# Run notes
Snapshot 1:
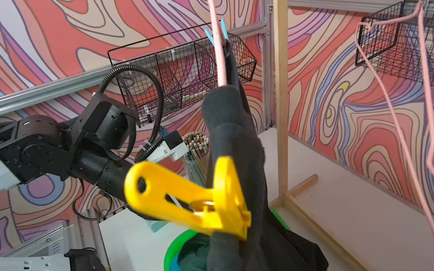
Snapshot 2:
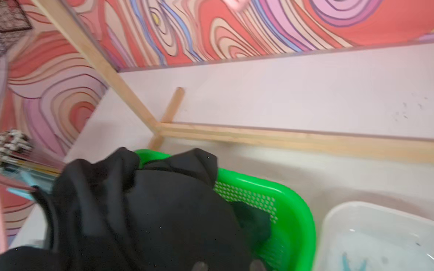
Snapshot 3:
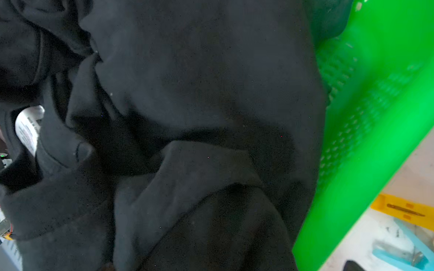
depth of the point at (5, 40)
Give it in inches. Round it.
about 6 inches
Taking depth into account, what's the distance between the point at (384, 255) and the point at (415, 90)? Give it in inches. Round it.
about 5 inches
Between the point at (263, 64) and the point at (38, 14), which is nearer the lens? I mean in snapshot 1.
the point at (38, 14)
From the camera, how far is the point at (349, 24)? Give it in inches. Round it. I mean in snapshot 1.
about 25 inches
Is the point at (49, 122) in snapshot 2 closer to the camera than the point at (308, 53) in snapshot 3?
no
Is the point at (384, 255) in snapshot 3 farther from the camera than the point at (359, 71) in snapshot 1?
no
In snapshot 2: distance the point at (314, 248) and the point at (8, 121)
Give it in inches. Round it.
about 30 inches
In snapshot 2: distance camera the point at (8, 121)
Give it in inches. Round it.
about 26 inches
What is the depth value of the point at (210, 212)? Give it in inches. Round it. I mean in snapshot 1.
about 3 inches
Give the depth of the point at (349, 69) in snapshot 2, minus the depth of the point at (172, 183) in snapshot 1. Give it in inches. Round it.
18 inches
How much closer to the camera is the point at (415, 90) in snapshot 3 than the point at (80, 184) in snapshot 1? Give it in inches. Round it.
25 inches
